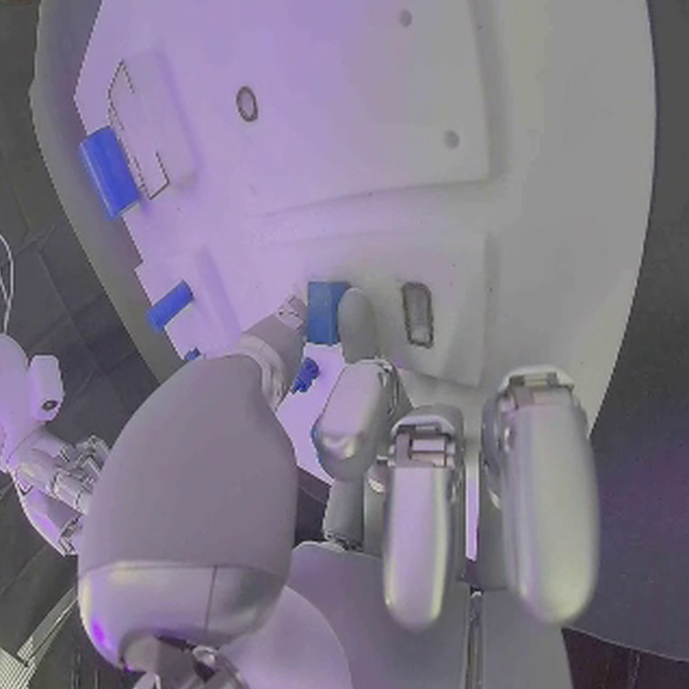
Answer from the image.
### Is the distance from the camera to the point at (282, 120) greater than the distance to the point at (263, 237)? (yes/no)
No

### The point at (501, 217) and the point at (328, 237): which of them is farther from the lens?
point at (328, 237)

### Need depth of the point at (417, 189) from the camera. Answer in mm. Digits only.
98

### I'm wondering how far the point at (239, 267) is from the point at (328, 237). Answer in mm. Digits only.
79

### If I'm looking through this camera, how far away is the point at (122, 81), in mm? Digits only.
114

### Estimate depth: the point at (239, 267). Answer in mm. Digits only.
181

